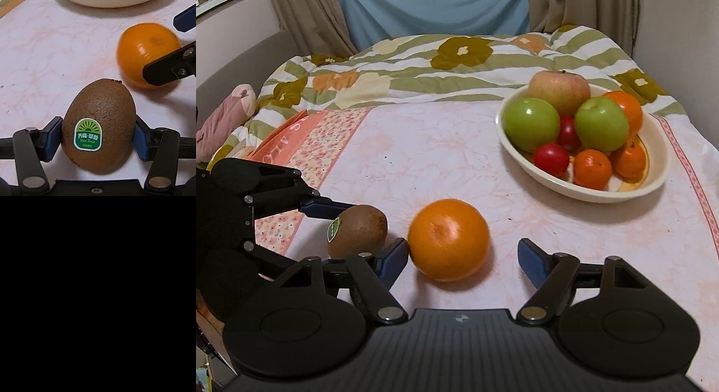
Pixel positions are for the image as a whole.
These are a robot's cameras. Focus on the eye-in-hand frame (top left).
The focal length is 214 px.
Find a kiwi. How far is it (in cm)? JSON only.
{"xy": [99, 125], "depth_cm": 12.3}
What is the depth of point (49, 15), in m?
0.278
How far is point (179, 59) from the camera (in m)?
0.123
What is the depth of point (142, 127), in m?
0.124
